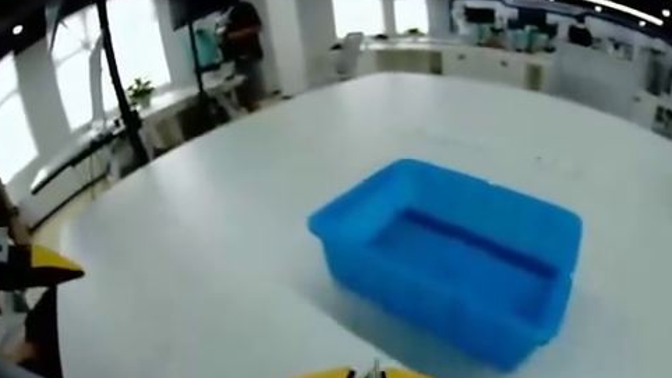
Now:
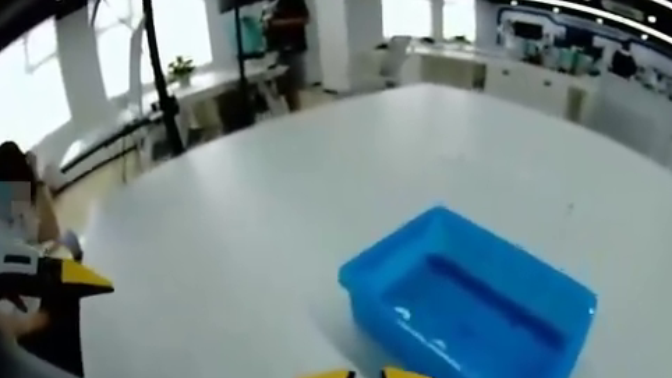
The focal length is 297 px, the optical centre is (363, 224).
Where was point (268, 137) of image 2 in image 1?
[231, 135]
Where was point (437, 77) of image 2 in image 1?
[394, 68]
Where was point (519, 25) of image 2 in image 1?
[471, 11]
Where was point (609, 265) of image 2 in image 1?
[587, 204]
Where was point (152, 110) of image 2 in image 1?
[115, 125]
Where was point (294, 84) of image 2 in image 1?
[254, 94]
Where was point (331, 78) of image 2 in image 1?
[289, 83]
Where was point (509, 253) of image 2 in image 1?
[481, 190]
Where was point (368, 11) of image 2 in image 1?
[320, 14]
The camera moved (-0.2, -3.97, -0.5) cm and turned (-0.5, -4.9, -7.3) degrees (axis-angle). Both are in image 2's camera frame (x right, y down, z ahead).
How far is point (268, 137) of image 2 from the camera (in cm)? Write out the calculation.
Same point in image 1: (231, 135)
Lens distortion: too large to triangulate
Depth ≈ 59.7 cm
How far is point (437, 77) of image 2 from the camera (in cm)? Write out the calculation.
Same point in image 1: (394, 68)
Lens distortion: too large to triangulate
Depth ≈ 295.1 cm
